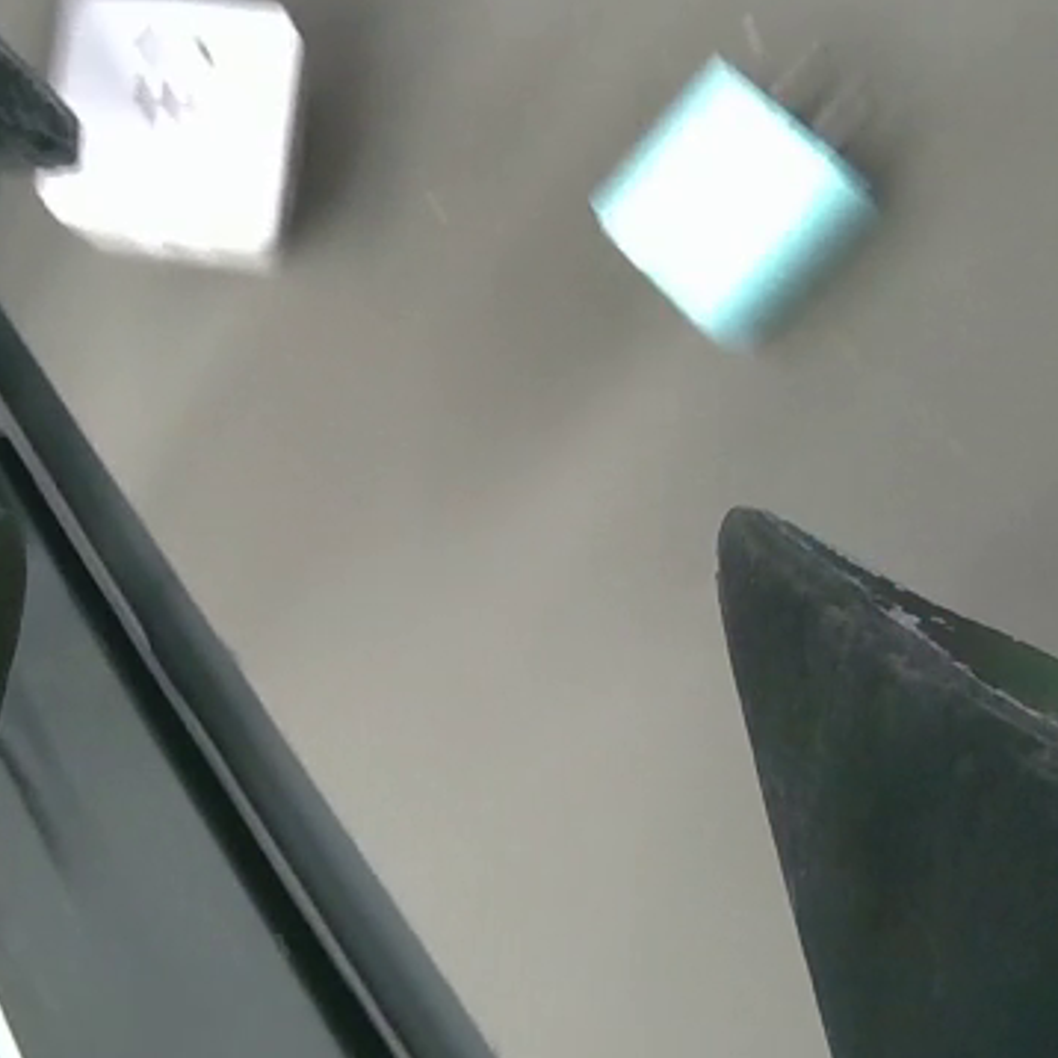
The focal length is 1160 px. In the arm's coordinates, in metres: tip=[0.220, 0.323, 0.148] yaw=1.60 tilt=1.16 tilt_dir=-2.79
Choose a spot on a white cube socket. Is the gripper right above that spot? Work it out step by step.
White cube socket: at (178, 78)
Going straight down, the gripper lands at: (736, 554)
Error right in the image ≈ -0.118 m
Error up in the image ≈ 0.123 m
Image right, in the arm's axes = (cos(yaw), sin(yaw)) = (cos(1.60), sin(1.60)) = (-0.029, 1.000)
Image up, in the arm's axes = (-sin(yaw), cos(yaw)) = (-1.000, -0.029)
Move = error right × image right + error up × image up = -0.118 × (-0.029, 1.000) + 0.123 × (-1.000, -0.029) = (-0.120, -0.122) m
Goal = tip + move = (0.220, 0.323) + (-0.120, -0.122) = (0.100, 0.201) m
Distance to move = √((-0.120)² + (-0.122)²) = 0.171 m
Lined up (within 0.02 m)? 0.171 ≥ 0.02, so no
